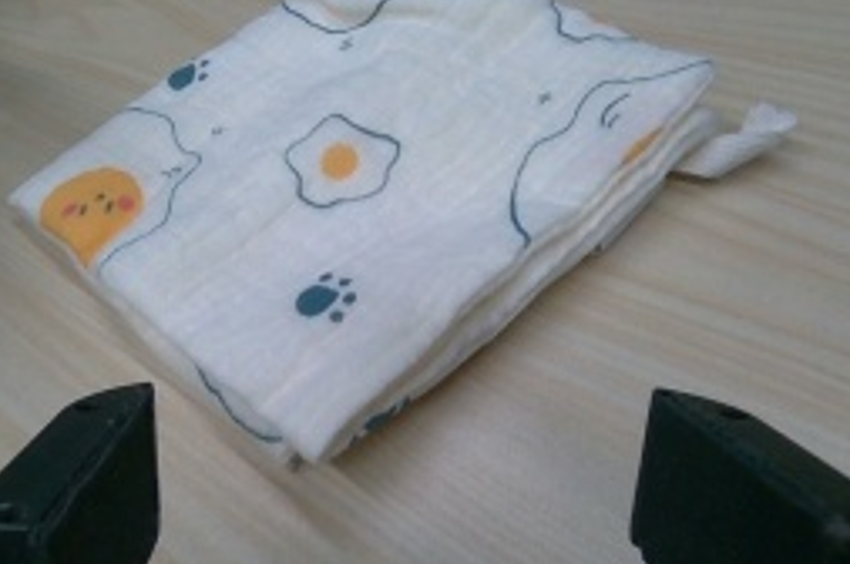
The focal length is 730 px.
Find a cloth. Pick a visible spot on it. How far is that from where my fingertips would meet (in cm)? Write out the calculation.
Where the fingertips would meet: pixel (382, 418), depth ≈ 11.2 cm
Cloth: pixel (371, 189), depth ≈ 19.0 cm
Forward = object depth - fingertip depth = 19.0 - 11.2 = 7.8 cm
Right of the fingertips ≈ 0.3 cm
Down from the fingertips ≈ -5.5 cm
Total distance = √(forward² + right² + down²) = √(7.8² + 0.3² + (-5.5)²) = 9.5 cm
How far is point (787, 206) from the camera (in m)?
0.18
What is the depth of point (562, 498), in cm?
14.9
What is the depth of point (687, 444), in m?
0.08
